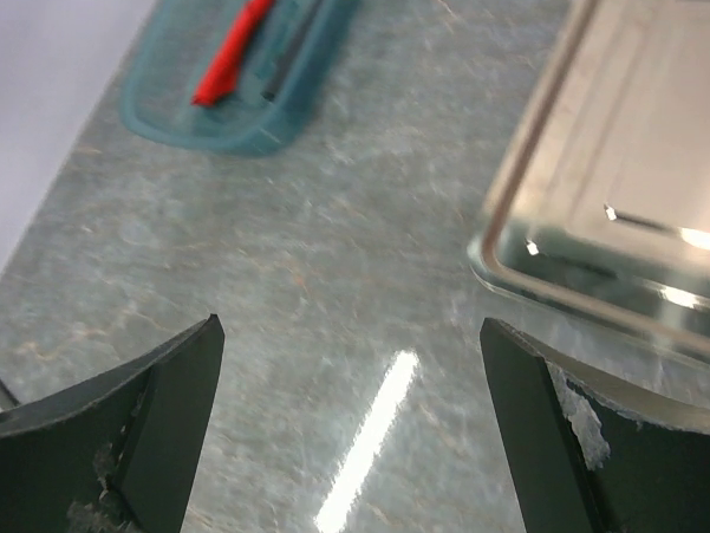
- Is it more than 390 mm from the camera to pixel (114, 247)? (yes/no)
- yes
- Is it more than 170 mm from the camera to pixel (395, 301)? (yes/no)
- yes
- Is it more than 200 mm from the camera to pixel (554, 206)? (yes/no)
- yes
- Is it more than 200 mm from the camera to pixel (525, 421)? (yes/no)
- no
